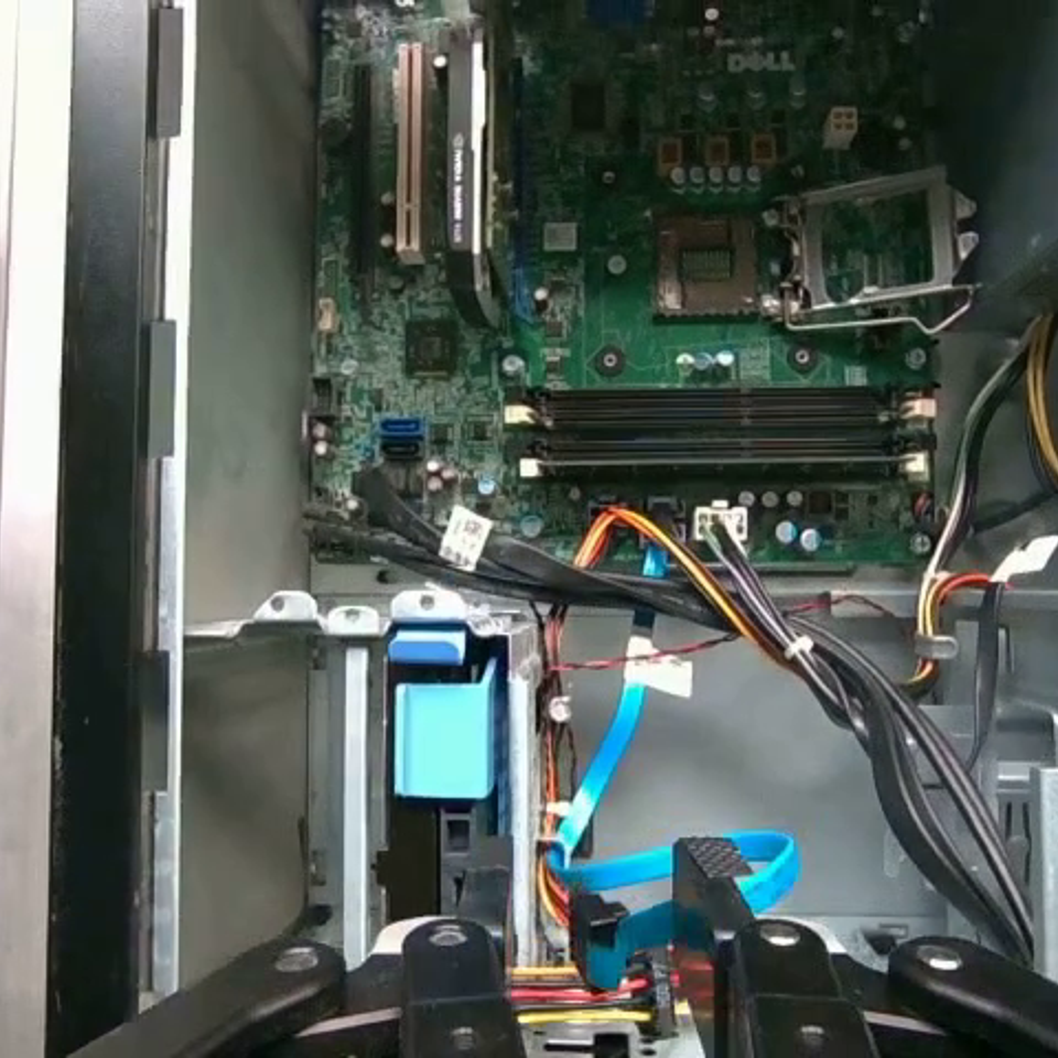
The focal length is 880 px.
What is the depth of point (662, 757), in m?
0.360
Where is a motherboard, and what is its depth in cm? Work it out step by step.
Pixel: (642, 243)
Edge pixels: (319, 268), (962, 289)
Apparent size = √((962 - 319)² + (289 - 268)²) = 643 px
Real size ≈ 25.0 cm
Distance from the camera = focal length × real size / apparent size = 880 × 25.0 / 643 = 34.2 cm
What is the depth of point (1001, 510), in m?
0.344
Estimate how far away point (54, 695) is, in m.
0.196
